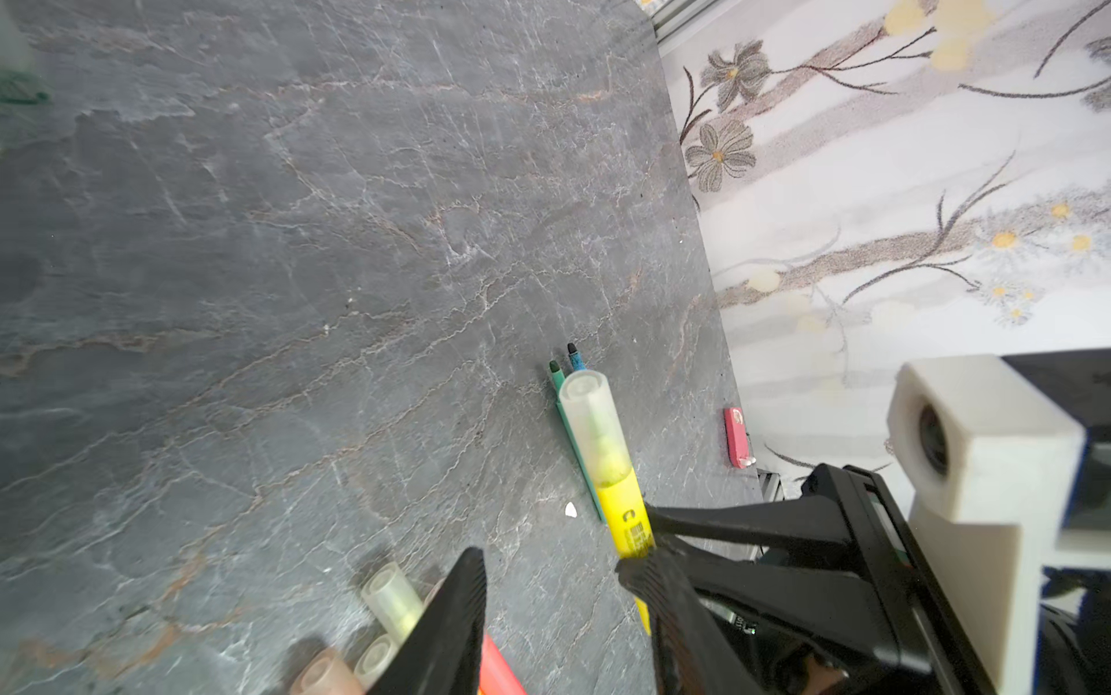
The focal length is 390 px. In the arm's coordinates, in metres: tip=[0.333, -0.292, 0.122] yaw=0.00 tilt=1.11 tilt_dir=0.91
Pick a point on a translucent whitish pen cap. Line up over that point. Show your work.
Translucent whitish pen cap: at (391, 599)
Where the gripper would land: (358, 534)
Error right in the image ≈ 0.011 m
Error up in the image ≈ -0.023 m
Image right, in the arm's axes = (cos(yaw), sin(yaw)) = (cos(0.00), sin(0.00)) = (1.000, 0.000)
Image up, in the arm's axes = (-sin(yaw), cos(yaw)) = (0.000, 1.000)
Move = error right × image right + error up × image up = 0.011 × (1.000, 0.000) + (-0.023) × (0.000, 1.000) = (0.011, -0.023) m
Target = tip + move = (0.333, -0.292) + (0.011, -0.023) = (0.344, -0.315) m
Distance to move = √(0.011² + (-0.023)²) = 0.025 m
Lined up already (within 0.02 m)? 0.025 ≥ 0.02, so no
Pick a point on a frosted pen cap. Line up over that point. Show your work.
Frosted pen cap: at (364, 672)
Where the gripper would land: (358, 534)
Error right in the image ≈ 0.007 m
Error up in the image ≈ -0.045 m
Image right, in the arm's axes = (cos(yaw), sin(yaw)) = (cos(0.00), sin(0.00)) = (1.000, 0.000)
Image up, in the arm's axes = (-sin(yaw), cos(yaw)) = (0.000, 1.000)
Move = error right × image right + error up × image up = 0.007 × (1.000, 0.000) + (-0.045) × (0.000, 1.000) = (0.007, -0.045) m
Target = tip + move = (0.333, -0.292) + (0.007, -0.045) = (0.340, -0.337) m
Distance to move = √(0.007² + (-0.045)²) = 0.046 m
Lined up already (within 0.02 m)? 0.046 ≥ 0.02, so no
